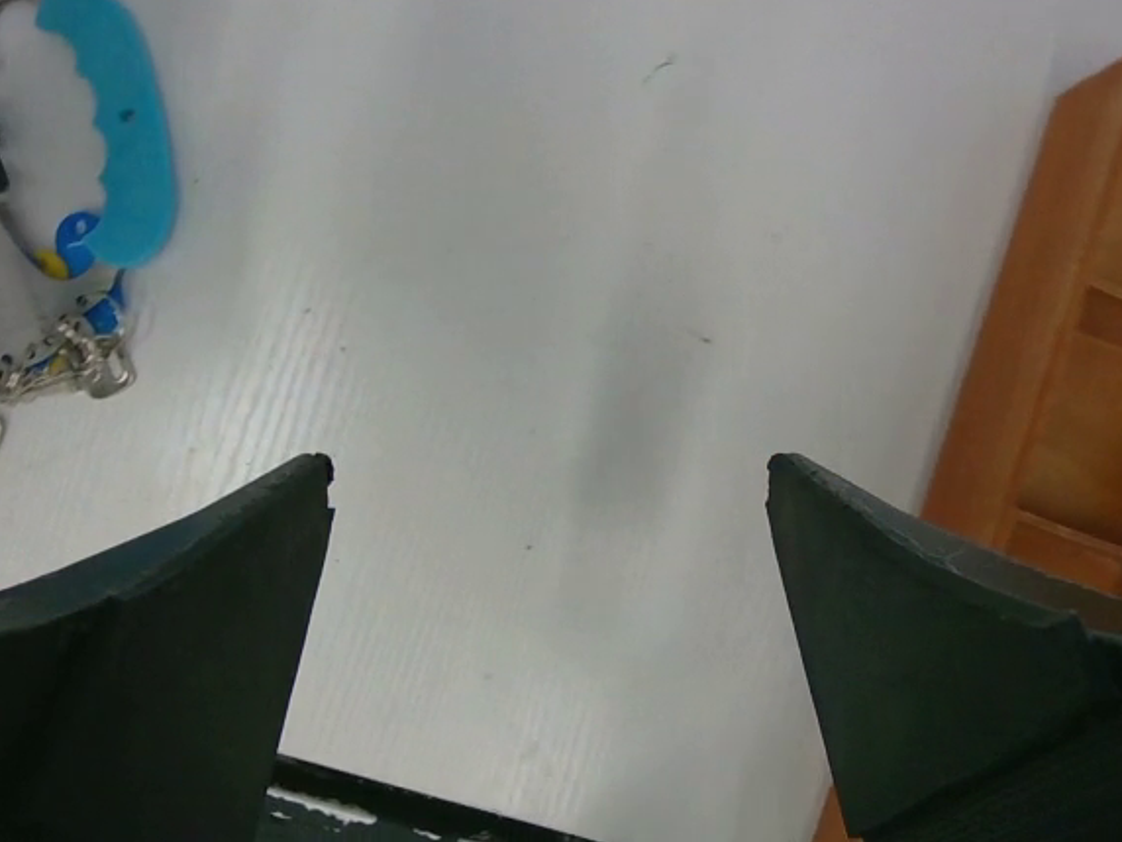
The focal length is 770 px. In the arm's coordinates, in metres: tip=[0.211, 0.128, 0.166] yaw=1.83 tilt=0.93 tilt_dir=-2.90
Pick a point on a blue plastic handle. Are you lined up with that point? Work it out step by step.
Blue plastic handle: at (77, 10)
Where the gripper would land, going straight down: (543, 439)
Error right in the picture ≈ -0.182 m
Error up in the picture ≈ 0.167 m
Picture right, in the arm's axes = (cos(yaw), sin(yaw)) = (cos(1.83), sin(1.83)) = (-0.256, 0.967)
Picture up, in the arm's axes = (-sin(yaw), cos(yaw)) = (-0.967, -0.256)
Move = error right · picture right + error up · picture up = -0.182 · (-0.256, 0.967) + 0.167 · (-0.967, -0.256) = (-0.115, -0.219) m
New position = tip + move = (0.211, 0.128) + (-0.115, -0.219) = (0.096, -0.091) m
Distance to move = √((-0.115)² + (-0.219)²) = 0.247 m
Lined up (within 0.02 m)? 0.247 ≥ 0.02, so no
